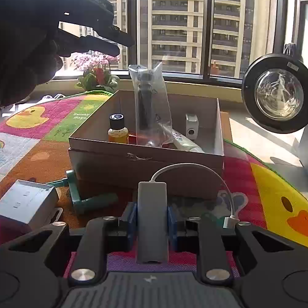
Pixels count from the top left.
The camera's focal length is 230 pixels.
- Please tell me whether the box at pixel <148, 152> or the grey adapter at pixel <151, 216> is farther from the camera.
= box
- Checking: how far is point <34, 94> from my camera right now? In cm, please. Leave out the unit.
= 222.0
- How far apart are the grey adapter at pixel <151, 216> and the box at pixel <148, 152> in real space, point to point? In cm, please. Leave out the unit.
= 13.8
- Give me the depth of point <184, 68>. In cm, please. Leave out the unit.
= 200.6
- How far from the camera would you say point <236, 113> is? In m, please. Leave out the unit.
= 1.884
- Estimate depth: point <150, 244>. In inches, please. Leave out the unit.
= 4.5
